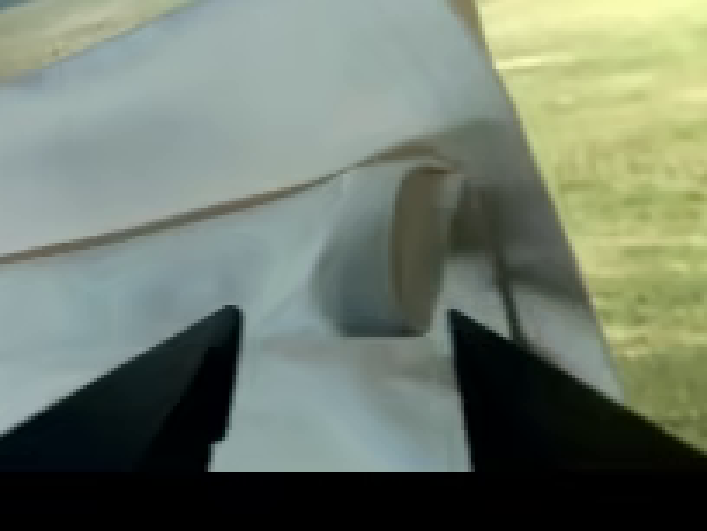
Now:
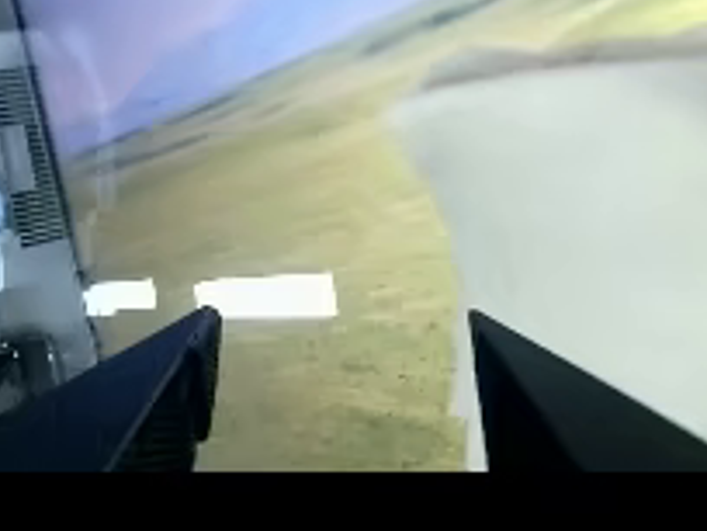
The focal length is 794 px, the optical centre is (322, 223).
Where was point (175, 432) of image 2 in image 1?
on the gripper
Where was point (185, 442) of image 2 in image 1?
on the gripper
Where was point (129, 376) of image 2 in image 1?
on the gripper
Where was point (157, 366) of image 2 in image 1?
on the gripper
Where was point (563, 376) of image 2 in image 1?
on the gripper
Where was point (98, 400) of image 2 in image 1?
on the gripper
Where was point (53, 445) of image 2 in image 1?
on the gripper
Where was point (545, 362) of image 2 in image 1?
on the gripper
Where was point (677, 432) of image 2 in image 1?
on the gripper
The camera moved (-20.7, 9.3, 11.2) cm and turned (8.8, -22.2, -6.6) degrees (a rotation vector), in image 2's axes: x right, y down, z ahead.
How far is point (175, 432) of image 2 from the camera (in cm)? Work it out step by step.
In image 1: it moves with the camera, so can't triangulate
Depth by eye ~ 13.7 cm
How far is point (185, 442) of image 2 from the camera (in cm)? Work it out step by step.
In image 1: it moves with the camera, so can't triangulate
Depth by eye ~ 14.4 cm
